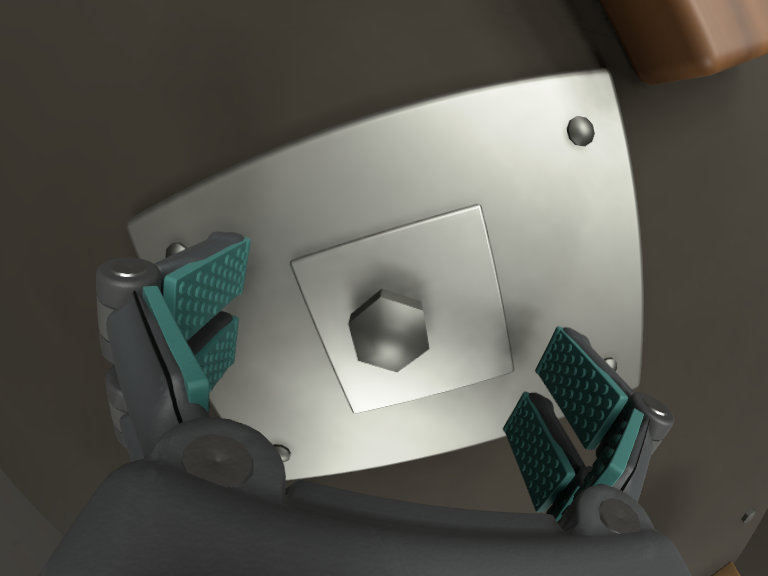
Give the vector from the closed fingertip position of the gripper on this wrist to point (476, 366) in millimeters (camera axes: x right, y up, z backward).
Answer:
(36, -12, -20)

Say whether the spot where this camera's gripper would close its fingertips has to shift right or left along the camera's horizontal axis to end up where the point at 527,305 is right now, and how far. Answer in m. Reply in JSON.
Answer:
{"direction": "right", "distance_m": 0.056}

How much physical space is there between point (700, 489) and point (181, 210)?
44.5 centimetres

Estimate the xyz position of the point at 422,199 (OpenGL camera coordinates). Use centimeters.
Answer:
(1.4, 3.2, -12.8)

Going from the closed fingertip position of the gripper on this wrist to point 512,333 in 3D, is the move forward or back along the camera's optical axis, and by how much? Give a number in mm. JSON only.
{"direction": "forward", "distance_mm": 18}

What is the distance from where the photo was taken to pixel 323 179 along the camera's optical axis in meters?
0.126

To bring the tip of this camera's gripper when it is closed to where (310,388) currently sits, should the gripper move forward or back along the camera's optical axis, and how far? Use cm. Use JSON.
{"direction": "forward", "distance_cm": 2.9}

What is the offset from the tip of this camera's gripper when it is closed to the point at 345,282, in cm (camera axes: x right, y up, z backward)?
(-1.7, 2.3, -0.9)

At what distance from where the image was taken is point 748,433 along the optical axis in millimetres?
189

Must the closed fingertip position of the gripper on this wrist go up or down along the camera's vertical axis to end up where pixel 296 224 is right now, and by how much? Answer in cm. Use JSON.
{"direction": "up", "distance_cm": 4.5}

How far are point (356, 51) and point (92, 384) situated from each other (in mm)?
238

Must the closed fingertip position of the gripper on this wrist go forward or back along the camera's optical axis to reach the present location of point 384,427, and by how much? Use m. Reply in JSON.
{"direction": "forward", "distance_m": 0.036}

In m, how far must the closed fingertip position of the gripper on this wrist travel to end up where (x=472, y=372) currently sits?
0.043

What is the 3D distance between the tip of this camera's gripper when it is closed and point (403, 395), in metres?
0.037

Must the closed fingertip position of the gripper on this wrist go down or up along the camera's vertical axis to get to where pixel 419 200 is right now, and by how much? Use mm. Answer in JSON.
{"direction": "up", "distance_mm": 53}

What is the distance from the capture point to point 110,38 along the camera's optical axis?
10.9cm

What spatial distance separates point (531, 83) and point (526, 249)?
0.064 metres

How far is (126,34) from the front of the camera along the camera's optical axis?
0.109m

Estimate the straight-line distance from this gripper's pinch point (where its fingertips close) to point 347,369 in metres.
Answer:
0.031

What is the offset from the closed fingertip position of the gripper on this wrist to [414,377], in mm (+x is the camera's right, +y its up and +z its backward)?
(10, -17, -22)
